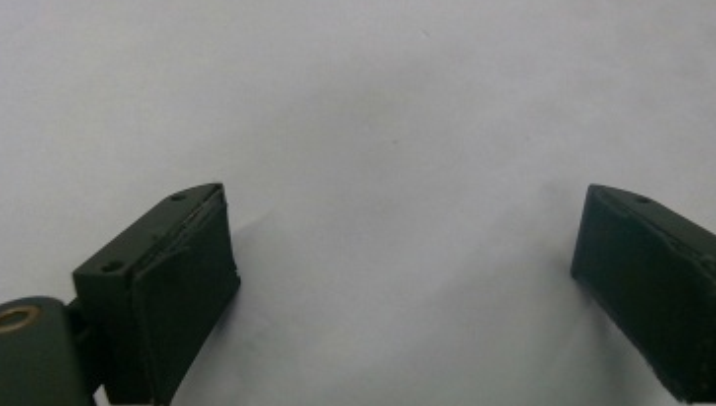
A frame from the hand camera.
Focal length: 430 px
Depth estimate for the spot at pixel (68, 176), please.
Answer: 11.7 centimeters
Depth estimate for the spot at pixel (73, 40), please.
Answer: 13.8 centimeters
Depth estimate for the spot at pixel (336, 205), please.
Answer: 11.2 centimeters
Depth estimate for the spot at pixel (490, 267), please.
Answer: 10.4 centimeters
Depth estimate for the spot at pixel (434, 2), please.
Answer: 14.4 centimeters
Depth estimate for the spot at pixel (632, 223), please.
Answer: 7.5 centimeters
